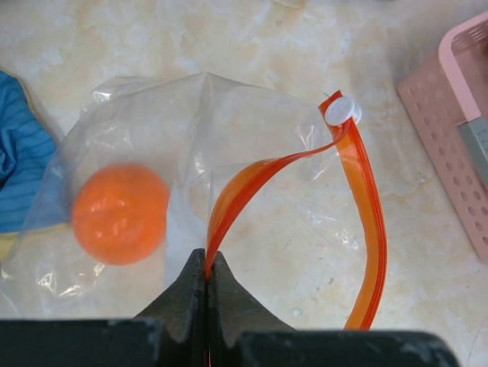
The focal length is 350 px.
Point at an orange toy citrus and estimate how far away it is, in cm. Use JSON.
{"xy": [119, 208], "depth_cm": 28.2}
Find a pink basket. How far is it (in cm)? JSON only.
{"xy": [445, 93], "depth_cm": 25.7}
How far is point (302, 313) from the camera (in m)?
0.327
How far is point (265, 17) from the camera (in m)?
0.329
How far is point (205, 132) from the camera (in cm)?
32.1
